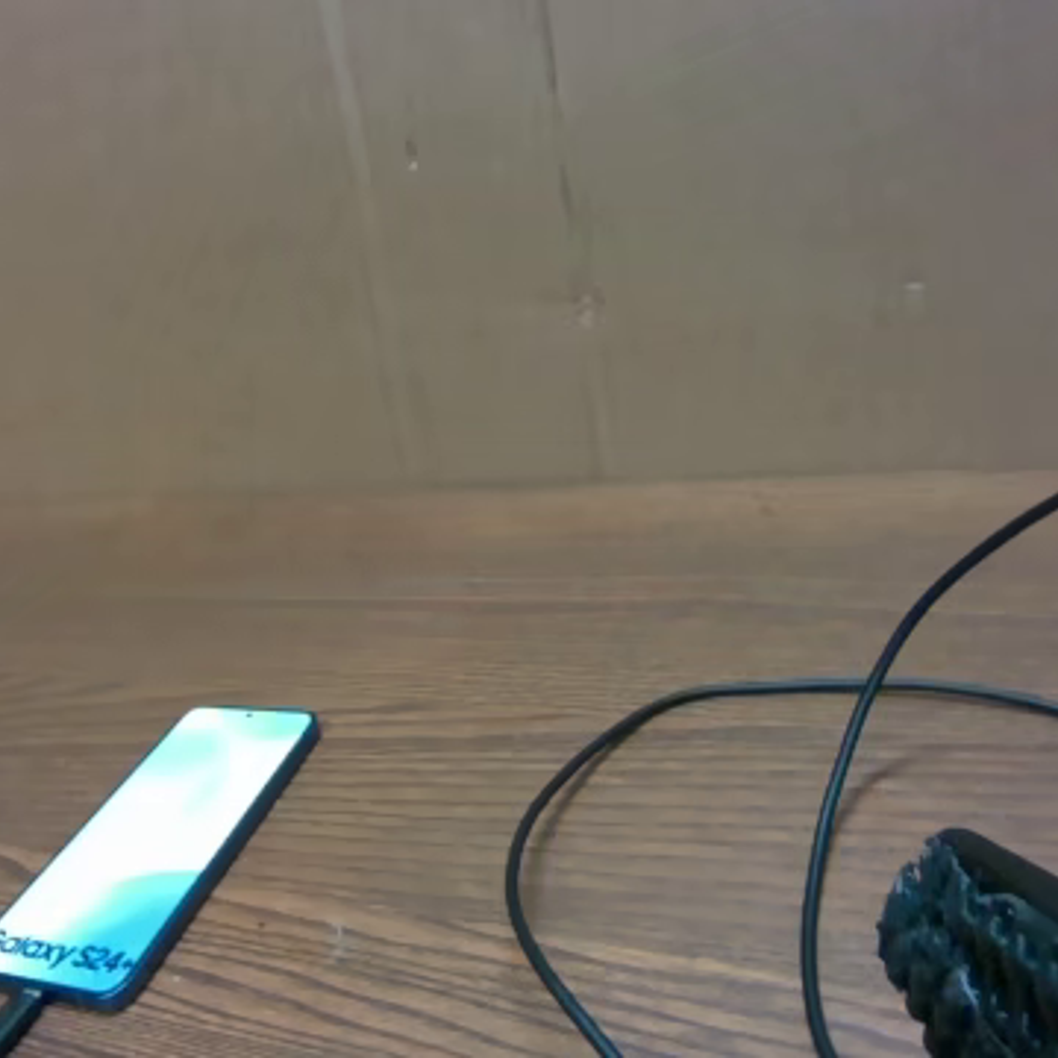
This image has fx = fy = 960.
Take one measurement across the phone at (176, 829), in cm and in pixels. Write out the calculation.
Real size ≈ 15.4 cm
Edges: (41, 988), (280, 709)
Size in pixels = √((280 − 41)² + (988 − 709)²) = 367 px
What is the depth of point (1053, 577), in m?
0.452
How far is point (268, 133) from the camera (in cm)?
63.6
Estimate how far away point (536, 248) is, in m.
0.605
